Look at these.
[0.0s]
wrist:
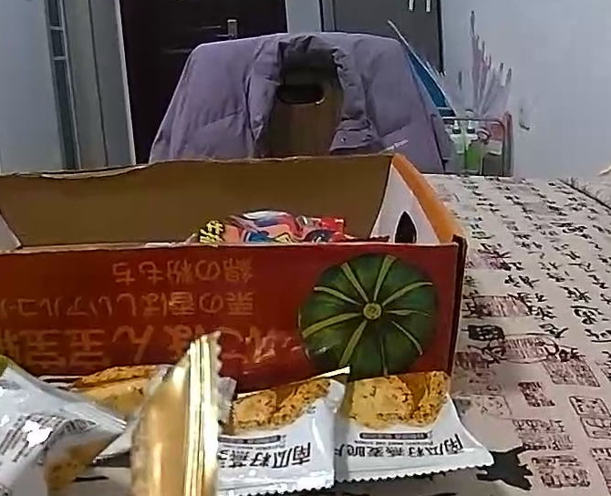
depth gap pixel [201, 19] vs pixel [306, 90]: 3.32 meters
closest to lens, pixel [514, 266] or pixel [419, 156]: Pixel [514, 266]
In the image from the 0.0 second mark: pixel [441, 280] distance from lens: 0.28 meters
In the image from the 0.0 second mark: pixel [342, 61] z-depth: 1.27 meters
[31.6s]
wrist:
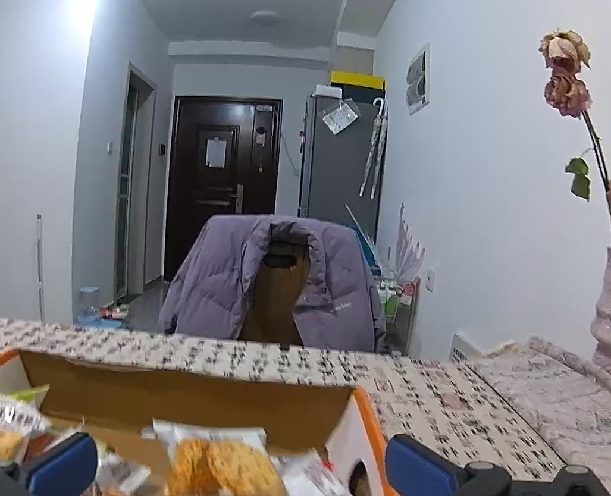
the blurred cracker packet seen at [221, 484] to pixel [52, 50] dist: 3.11 meters
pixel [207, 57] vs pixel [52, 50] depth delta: 2.05 meters
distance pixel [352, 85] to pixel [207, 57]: 2.06 meters
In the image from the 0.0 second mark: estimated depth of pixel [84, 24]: 3.97 meters
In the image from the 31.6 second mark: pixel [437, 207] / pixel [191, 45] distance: 3.55 meters
